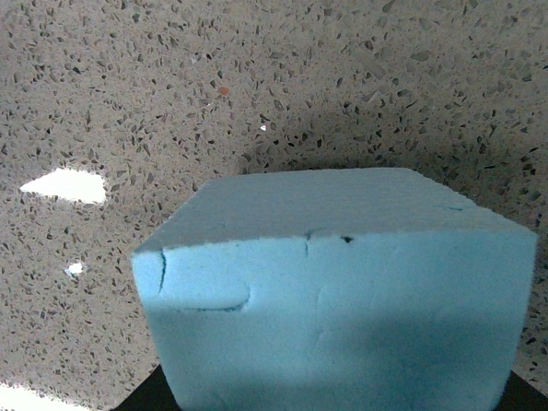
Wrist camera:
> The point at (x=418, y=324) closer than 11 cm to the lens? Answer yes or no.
yes
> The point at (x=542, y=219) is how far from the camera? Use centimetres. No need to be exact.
~10 cm
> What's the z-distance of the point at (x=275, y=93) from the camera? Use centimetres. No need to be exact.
~11 cm
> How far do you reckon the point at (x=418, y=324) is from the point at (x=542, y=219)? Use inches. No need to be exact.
~3 in
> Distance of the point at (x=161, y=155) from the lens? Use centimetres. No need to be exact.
~12 cm
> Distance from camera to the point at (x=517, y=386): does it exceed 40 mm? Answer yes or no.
yes
